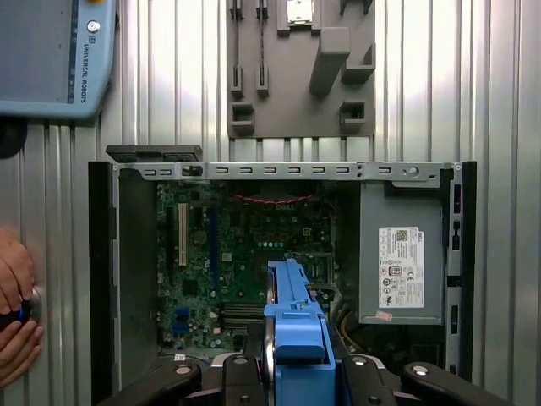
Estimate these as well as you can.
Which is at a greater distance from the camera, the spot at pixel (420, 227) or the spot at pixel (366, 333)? The farther one is the spot at pixel (366, 333).
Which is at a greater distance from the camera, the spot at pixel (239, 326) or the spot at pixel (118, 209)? The farther one is the spot at pixel (239, 326).
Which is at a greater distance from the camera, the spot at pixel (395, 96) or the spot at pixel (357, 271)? The farther one is the spot at pixel (395, 96).
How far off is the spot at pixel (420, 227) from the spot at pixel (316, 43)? ~30 cm
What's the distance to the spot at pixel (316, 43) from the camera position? Around 46 cm.
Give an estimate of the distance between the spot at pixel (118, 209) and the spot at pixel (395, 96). It comes to 39 cm.
